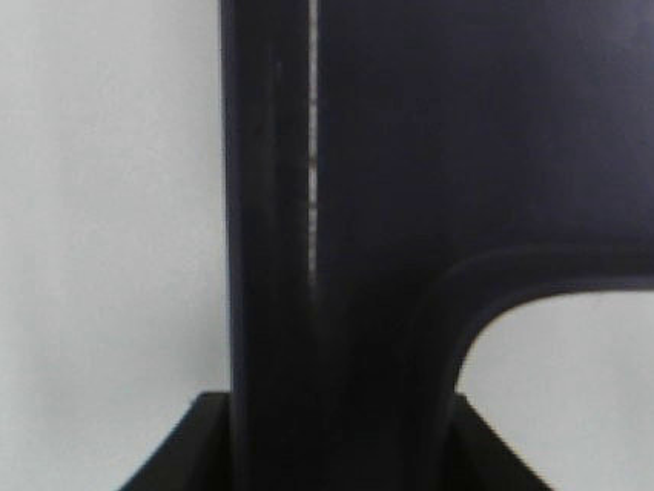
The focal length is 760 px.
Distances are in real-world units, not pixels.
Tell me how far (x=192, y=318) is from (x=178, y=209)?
27 mm

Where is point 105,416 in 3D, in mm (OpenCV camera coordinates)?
(-55, 43, 189)

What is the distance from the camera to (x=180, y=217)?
0.188m

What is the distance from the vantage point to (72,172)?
0.186 meters

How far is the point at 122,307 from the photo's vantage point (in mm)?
188

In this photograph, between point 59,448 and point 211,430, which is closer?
point 211,430

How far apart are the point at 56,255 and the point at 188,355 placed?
0.133ft

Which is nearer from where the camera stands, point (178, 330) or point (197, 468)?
point (197, 468)

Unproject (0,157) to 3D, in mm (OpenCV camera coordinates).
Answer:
(-79, -21, 185)

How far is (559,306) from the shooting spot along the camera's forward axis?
0.634 feet

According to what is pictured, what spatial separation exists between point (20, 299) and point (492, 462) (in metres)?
0.134

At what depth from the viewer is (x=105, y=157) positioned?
187mm

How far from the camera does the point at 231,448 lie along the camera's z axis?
0.364 ft

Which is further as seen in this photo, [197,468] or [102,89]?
[102,89]

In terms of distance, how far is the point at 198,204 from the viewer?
188 millimetres

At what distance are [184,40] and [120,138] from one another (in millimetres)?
29

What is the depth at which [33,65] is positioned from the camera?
18.5cm

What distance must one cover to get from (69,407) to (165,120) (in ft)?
0.246

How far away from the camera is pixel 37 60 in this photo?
18.5 cm

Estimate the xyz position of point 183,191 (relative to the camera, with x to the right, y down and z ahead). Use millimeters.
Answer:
(-36, -14, 188)

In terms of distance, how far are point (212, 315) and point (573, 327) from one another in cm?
9.2
